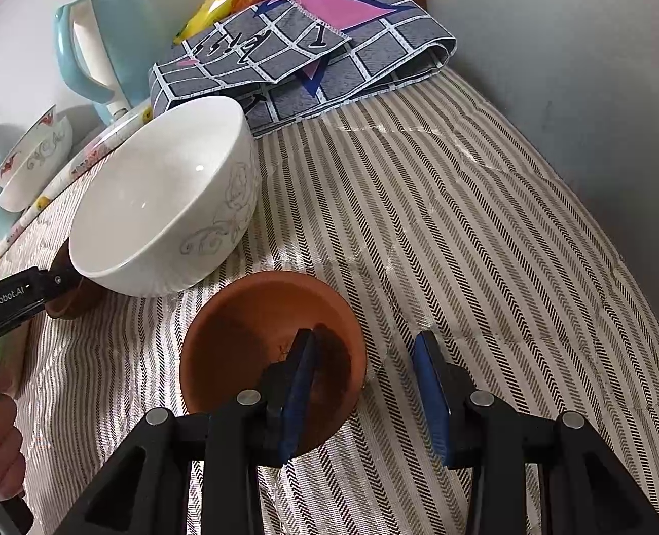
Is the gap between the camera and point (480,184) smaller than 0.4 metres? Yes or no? yes
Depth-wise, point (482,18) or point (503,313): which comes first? point (503,313)
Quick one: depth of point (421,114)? 0.193 metres
